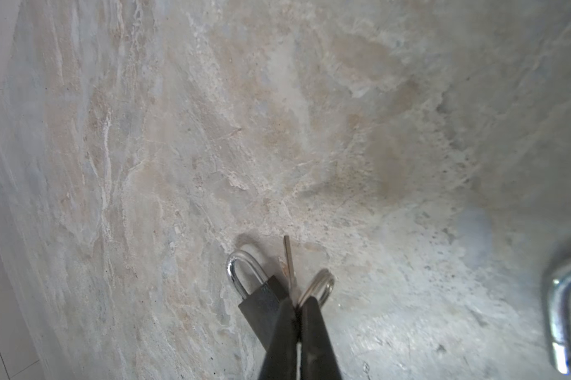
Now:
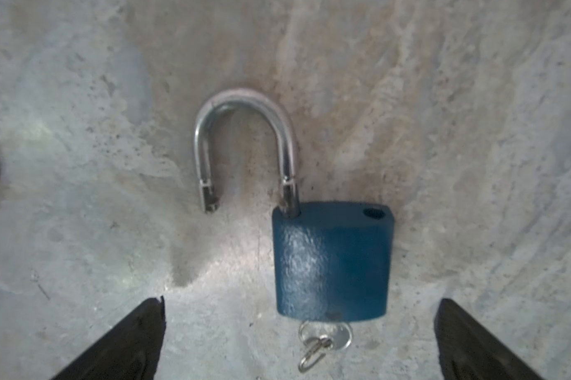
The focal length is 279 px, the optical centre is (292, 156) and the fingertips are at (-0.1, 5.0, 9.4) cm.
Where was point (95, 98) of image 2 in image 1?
[436, 245]
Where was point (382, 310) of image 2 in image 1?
out of view
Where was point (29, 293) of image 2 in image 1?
[359, 379]
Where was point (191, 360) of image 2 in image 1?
out of view
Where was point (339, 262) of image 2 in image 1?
out of view
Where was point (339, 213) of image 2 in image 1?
out of view
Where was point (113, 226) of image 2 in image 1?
[439, 349]
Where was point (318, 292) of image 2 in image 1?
out of view
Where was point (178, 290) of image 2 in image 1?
out of view
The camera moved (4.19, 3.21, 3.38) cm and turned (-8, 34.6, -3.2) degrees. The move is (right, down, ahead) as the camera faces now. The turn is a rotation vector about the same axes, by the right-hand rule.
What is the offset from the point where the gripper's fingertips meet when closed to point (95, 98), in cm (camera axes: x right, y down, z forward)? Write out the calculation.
Match in image 1: (436, 245)
Lens distortion: small
Without the rotation = (436, 245) rotated by (8, -34.6, 3.2) degrees = (251, 198)
Disparity in x = 251 − 95 = 156 px
Pixels from centre = 251 − 292 = -41 px
Depth = (focal length × move right − pixels from centre × move ahead) / disparity = (279 × 4.19 − (-41) × 3.38) / 156 = (1169.01 − (-138.58)) / 156 = 1307.59 / 156 = 8.4 cm
Right of the camera = (x − centre x) × depth / focal length = (95 − 292) × 8.4 / 279 = -5.9 cm
Down from the camera = (y − centre y) × depth / focal length = (98 − 156) × 8.4 / 279 = -1.7 cm
Offset = (right, down, depth) − fingertips = (-5.9, -1.7, 8.4) − (-0.1, 5.0, 9.4) = (-5.8, -6.7, -1.0) cm
If I closed now, would that point be between the fingertips? no
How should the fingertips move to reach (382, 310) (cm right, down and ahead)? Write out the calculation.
Match in image 1: out of view, so can't triangulate
Depth by eye ≈ 9.2 cm
Right of the camera ≈ 3.0 cm
Down from the camera ≈ 4.7 cm
Offset = (right, down, depth) − fingertips = (3.0, 4.7, 9.2) − (-0.1, 5.0, 9.4) = (3.1, -0.3, -0.2) cm
If I closed now, would that point be between the fingertips? maybe
